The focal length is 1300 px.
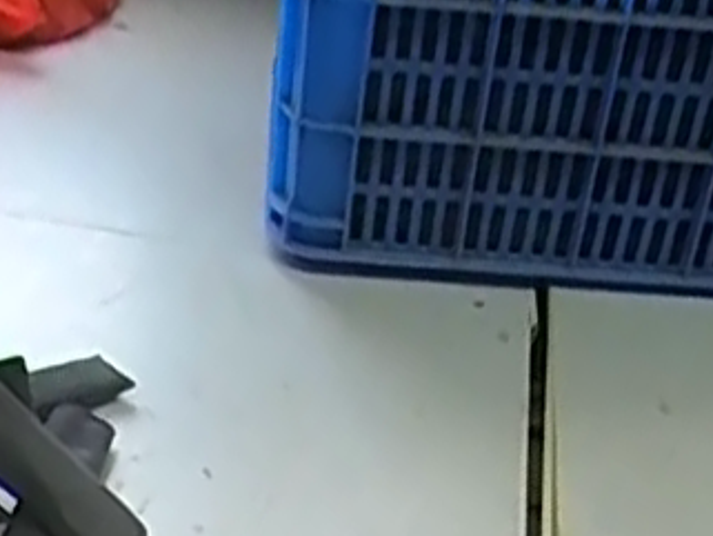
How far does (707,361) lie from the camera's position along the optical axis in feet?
2.782

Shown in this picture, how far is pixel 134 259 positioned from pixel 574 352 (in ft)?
0.978

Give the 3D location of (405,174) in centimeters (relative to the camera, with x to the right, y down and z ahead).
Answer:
(3.2, -6.2, 86.6)

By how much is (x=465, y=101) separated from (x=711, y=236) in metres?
0.192

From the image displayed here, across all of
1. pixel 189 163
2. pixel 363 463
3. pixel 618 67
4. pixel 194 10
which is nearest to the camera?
pixel 363 463

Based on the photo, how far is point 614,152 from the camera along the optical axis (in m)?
0.841

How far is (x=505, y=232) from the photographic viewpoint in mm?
882

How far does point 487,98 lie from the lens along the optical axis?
2.750ft

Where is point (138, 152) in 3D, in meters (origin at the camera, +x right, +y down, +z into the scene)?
(-0.172, -0.091, 1.024)

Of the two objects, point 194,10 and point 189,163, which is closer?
point 189,163

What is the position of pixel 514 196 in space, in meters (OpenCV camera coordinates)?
(0.104, -0.047, 0.867)

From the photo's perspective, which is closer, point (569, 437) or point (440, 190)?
point (569, 437)

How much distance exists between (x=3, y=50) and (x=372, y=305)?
489 mm

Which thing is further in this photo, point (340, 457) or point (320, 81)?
point (320, 81)

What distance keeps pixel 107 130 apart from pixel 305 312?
1.054ft

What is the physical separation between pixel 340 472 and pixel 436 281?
0.684ft

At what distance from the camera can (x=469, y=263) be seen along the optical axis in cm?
89.5

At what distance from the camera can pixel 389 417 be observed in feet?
2.521

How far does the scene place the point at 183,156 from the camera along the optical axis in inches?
39.92

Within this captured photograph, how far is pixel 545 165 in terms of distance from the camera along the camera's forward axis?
0.852 metres

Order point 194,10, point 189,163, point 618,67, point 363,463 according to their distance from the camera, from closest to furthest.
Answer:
point 363,463 < point 618,67 < point 189,163 < point 194,10

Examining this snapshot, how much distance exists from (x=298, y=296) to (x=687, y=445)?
0.841ft

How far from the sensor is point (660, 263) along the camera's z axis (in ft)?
2.954
